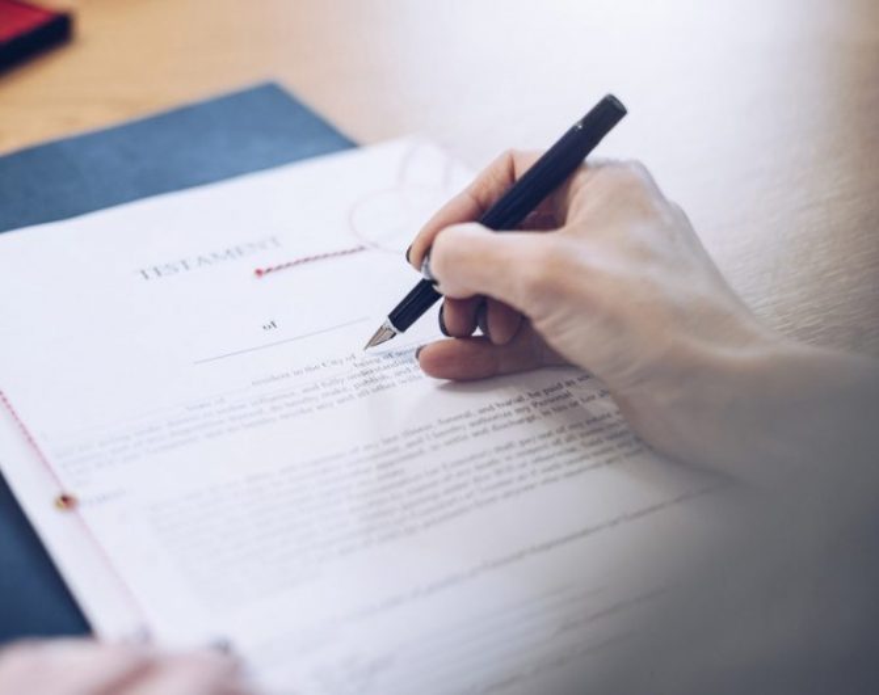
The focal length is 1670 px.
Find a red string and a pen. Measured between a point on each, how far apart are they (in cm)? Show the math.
Red string: at (306, 260), depth ~ 63.4 cm
Pen: at (517, 202), depth ~ 57.4 cm
Difference across the image ~ 7.9 cm
Depth difference = 63.4 - 57.4 = 6.0 cm
Total distance = sqrt(difference across the image**2 + depth difference**2) = sqrt(7.9**2 + 6.0**2) = 9.9 cm
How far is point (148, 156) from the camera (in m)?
0.707
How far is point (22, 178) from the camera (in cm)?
68.5
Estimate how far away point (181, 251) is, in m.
0.636
